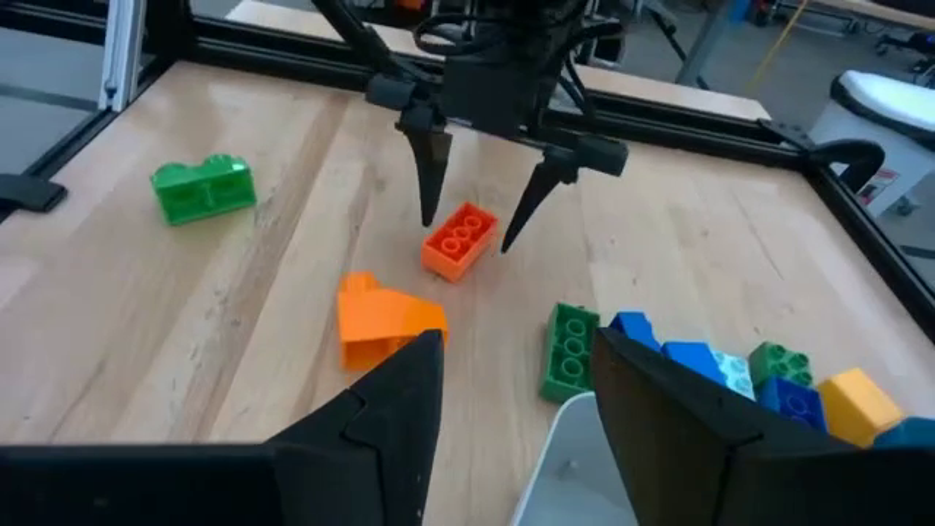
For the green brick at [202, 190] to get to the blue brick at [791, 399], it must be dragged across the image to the right.
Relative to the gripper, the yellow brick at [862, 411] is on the right.
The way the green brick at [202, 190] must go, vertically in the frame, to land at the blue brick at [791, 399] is down.
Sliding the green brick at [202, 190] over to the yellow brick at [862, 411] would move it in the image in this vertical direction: down.
